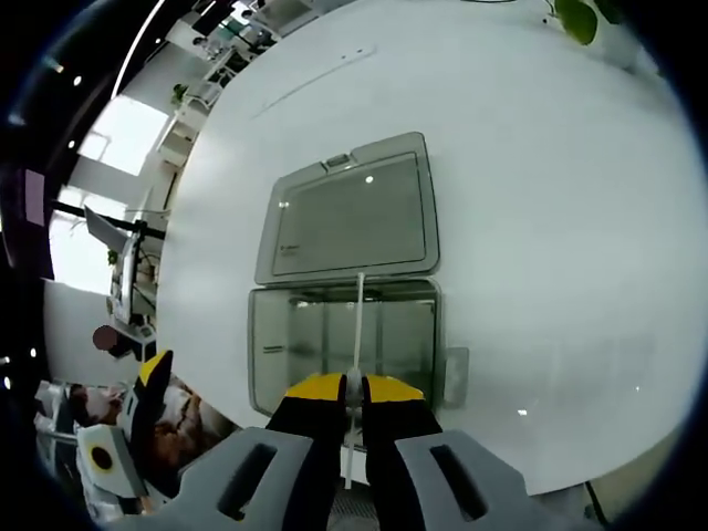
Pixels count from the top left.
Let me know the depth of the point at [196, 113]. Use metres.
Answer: 2.228 m
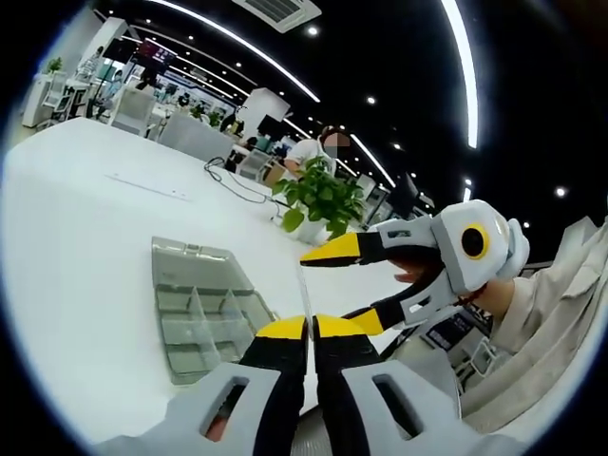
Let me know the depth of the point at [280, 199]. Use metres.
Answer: 1.226 m
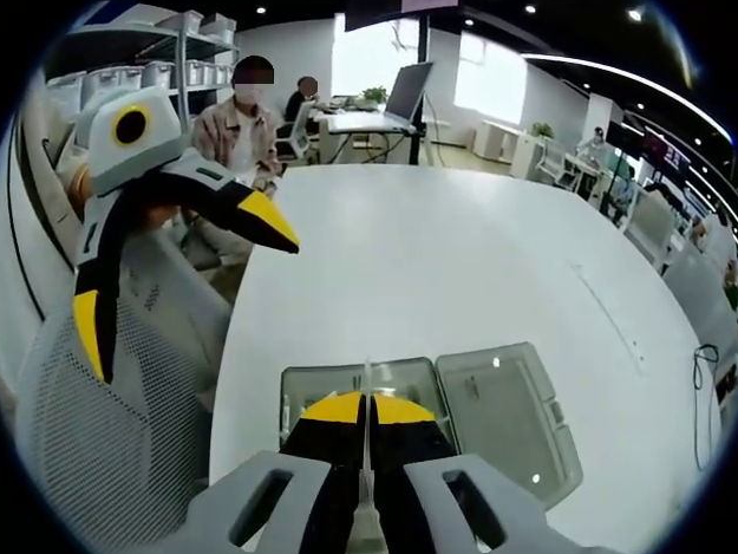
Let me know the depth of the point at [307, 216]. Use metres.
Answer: 0.430 m
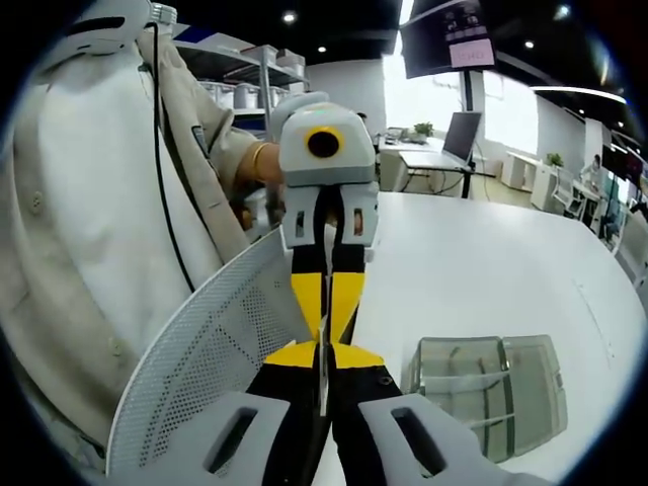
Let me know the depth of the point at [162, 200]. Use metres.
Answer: 0.180 m
